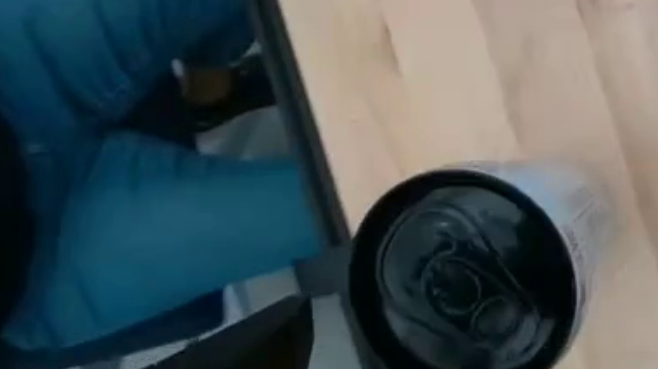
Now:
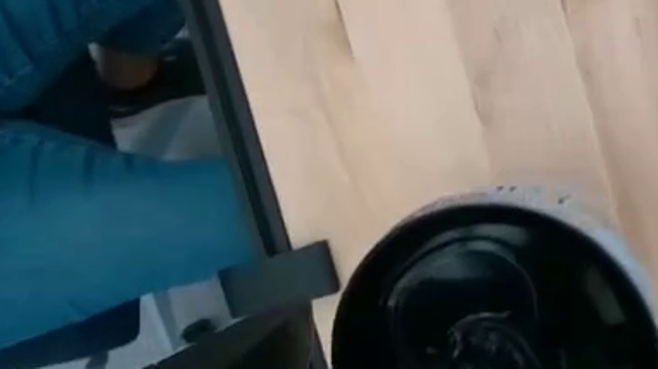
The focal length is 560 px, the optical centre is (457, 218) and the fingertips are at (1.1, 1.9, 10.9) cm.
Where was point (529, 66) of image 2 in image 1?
[553, 74]
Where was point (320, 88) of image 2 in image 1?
[372, 98]
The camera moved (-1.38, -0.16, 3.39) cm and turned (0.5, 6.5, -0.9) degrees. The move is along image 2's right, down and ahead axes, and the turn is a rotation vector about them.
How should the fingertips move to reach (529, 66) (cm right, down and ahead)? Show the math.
In image 1: (553, 74)
Lens distortion: small
Without the rotation = (553, 74) rotated by (-0.5, -6.5, 0.9) degrees = (491, 82)
Disparity in x = 491 - 529 = -38 px
Pixels from centre = 491 - 457 = 34 px
Depth = (focal length · move right - pixels from centre · move ahead) / disparity = (560 · (-1.38) - 34 · 3.39) / (-38) = (-772.8 - 115.26) / (-38) = -888.06 / (-38) = 23.4 cm
Right of the camera = (x - centre x) · depth / focal length = (529 - 457) · 23.4 / 560 = 3.0 cm
Down from the camera = (y - centre y) · depth / focal length = (66 - 218) · 23.4 / 560 = -6.4 cm
From the fingertips = (right, down, depth) - fingertips = (3.0, -6.4, 23.4) - (1.1, 1.9, 10.9) = (1.9, -8.3, 12.5) cm
Between the fingers? no
